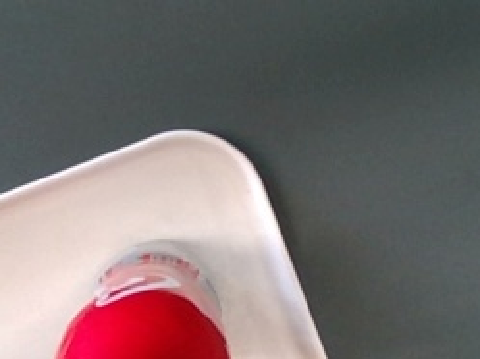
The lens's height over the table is 31 cm.
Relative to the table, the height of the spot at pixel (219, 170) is 0 cm.
